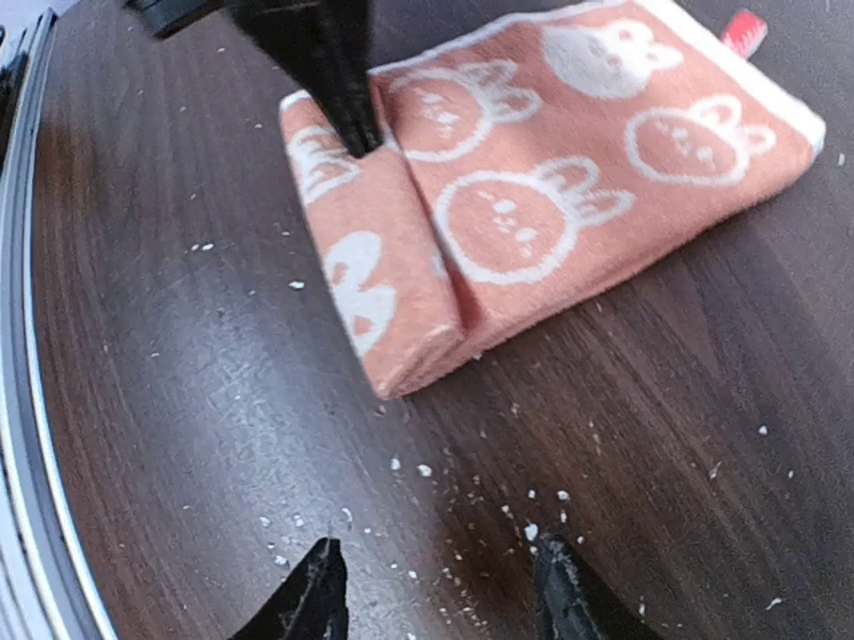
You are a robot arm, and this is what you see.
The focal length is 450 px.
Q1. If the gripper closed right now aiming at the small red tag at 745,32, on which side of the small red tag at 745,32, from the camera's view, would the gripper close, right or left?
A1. left

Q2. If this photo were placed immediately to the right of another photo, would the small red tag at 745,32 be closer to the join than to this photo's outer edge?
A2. no

